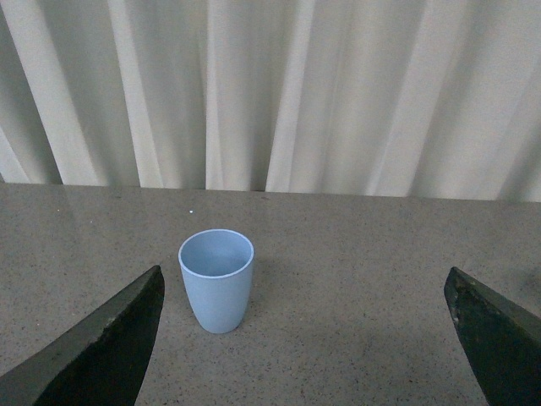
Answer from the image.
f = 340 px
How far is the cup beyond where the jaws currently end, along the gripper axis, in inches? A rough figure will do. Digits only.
7

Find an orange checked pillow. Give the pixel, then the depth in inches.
not in the image

